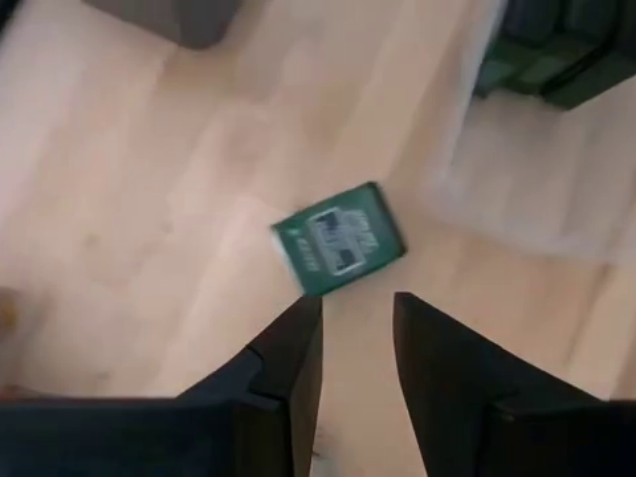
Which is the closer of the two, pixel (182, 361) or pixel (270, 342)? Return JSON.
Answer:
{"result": "pixel (270, 342)"}
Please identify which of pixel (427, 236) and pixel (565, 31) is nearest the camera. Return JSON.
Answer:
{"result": "pixel (565, 31)"}
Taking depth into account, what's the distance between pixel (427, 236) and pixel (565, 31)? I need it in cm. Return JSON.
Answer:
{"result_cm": 15.9}
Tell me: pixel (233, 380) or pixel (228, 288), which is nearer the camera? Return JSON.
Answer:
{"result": "pixel (233, 380)"}
